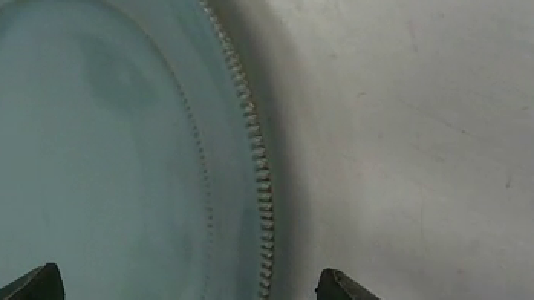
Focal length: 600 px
Lining my fingers up with the teal plate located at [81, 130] takes a sideways move of 5cm to the left.
Measured from the camera, the teal plate is 24cm away.
